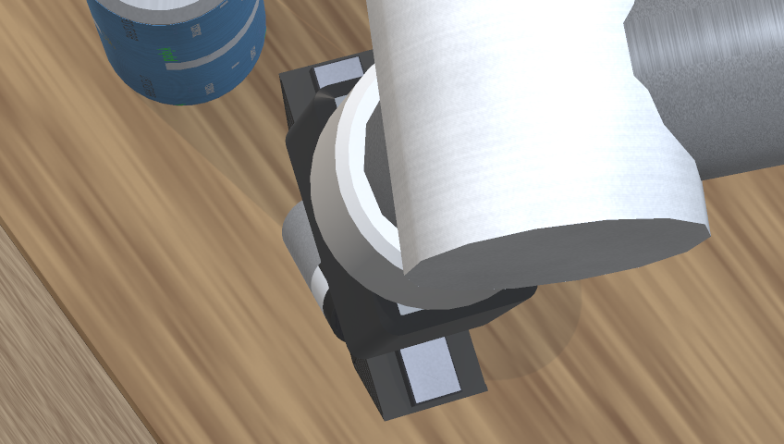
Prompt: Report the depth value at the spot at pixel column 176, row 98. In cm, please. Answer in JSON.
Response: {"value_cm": 101.0}

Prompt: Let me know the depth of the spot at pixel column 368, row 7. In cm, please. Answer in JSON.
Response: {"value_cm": 60.1}

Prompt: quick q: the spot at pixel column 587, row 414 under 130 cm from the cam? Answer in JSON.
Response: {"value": true}

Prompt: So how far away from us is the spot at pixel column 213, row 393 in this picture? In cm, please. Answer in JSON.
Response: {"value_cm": 100.1}

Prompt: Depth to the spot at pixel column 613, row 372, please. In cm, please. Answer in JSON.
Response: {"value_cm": 100.4}

